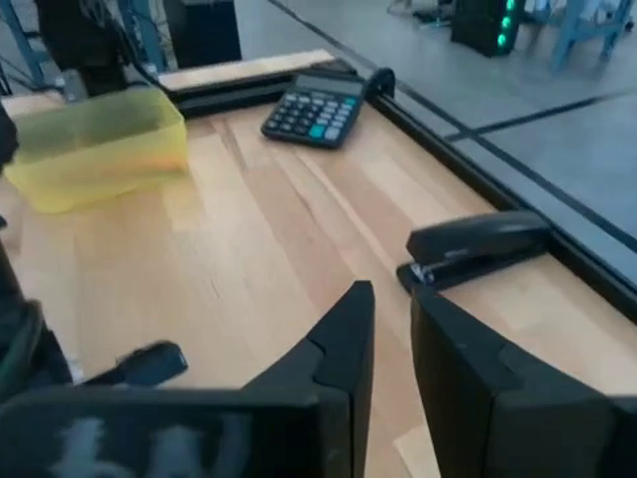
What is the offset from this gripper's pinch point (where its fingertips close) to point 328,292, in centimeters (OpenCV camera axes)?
(-0.8, 3.3, 29.8)

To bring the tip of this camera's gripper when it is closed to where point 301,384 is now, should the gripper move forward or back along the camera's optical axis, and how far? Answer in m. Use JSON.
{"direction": "back", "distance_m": 0.047}

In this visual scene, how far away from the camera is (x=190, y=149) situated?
0.600m

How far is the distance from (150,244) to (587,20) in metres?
3.997

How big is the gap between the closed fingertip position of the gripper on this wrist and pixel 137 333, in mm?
322

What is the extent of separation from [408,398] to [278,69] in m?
0.646

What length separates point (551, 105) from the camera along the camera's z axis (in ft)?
9.024

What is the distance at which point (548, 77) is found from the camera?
10.174 ft

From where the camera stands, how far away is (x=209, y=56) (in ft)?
7.652

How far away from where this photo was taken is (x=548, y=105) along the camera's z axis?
9.022 feet

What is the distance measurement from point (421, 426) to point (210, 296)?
8.50 inches

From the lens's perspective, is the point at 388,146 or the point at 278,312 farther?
the point at 388,146

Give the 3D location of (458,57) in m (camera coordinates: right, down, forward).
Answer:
(1.146, -1.481, 3.396)

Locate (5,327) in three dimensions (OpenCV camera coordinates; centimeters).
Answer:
(-16.3, 4.6, 23.4)

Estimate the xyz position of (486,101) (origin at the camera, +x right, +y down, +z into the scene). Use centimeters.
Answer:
(112.8, -92.2, 278.0)

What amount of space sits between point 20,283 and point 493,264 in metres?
0.453

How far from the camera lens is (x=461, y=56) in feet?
11.232

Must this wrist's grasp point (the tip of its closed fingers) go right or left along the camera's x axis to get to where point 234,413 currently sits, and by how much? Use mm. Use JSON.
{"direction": "left", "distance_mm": 25}

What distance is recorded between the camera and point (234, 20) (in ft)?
7.534

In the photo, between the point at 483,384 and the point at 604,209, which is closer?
the point at 483,384

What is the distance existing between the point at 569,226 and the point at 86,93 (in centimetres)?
190.8

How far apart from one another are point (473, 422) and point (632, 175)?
8.694 ft

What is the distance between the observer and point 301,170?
56.1cm

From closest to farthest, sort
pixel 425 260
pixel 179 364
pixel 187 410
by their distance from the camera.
pixel 187 410
pixel 179 364
pixel 425 260

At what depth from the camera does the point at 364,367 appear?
0.070 m

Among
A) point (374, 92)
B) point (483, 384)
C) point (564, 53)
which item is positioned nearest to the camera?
point (483, 384)

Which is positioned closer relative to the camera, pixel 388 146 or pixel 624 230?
pixel 388 146
